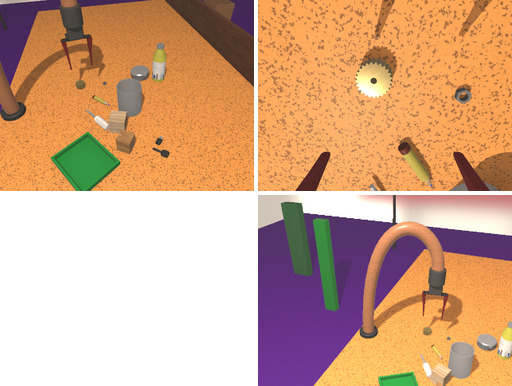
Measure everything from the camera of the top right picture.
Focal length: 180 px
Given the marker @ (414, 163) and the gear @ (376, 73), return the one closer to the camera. the gear
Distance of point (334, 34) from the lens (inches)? ~7.6 in
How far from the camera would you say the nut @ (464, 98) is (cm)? ~21.3 cm
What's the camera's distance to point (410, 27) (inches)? ~7.4 in
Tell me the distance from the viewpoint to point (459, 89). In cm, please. ~21.2 cm
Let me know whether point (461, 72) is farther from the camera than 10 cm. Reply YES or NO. YES
